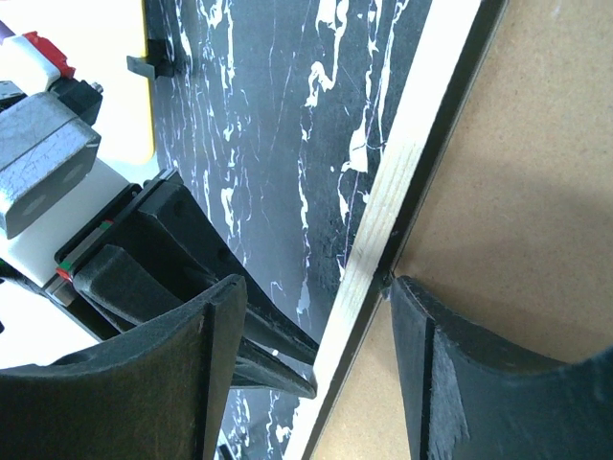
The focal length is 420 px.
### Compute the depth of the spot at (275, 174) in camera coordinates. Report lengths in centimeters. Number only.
25.0

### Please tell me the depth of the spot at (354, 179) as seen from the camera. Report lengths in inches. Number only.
7.1

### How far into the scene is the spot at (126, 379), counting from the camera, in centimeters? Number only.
6.5

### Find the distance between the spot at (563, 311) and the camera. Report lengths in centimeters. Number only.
10.1

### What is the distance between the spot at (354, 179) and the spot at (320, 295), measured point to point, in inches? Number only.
3.1

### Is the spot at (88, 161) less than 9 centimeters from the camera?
no

